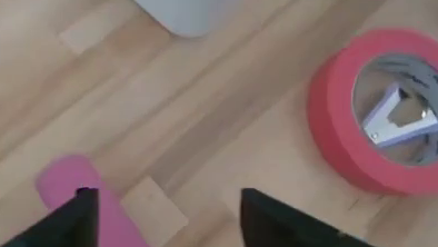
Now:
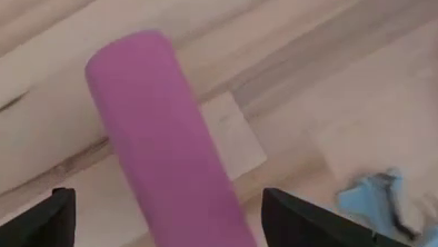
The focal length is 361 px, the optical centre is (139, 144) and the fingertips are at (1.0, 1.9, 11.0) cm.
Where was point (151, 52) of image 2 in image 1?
[78, 165]
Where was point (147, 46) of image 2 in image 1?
[74, 165]
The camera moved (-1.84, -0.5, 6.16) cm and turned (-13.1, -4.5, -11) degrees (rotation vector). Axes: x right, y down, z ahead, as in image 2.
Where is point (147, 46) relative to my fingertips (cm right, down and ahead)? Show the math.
Same point in image 1: (74, 165)
Lens distortion: small
Without the rotation = (74, 165) rotated by (13.1, 4.5, 11) degrees = (107, 72)
Parallax in x = 107 - 147 = -40 px
Pixels from centre = 107 - 139 = -32 px
Depth = (focal length * move right - pixels from centre * move ahead) / parallax = (361 * (-1.84) - (-32) * 6.16) / (-40) = (-664.24 - (-197.12)) / (-40) = -467.12 / (-40) = 11.7 cm
Right of the camera = (x - centre x) * depth / focal length = (147 - 139) * 11.7 / 361 = 0.3 cm
Down from the camera = (y - centre y) * depth / focal length = (46 - 144) * 11.7 / 361 = -3.2 cm
From the fingertips = (right, down, depth) - fingertips = (0.3, -3.2, 11.7) - (1.0, 1.9, 11.0) = (-0.7, -5.1, 0.7) cm
Is that point where the fingertips would close? no
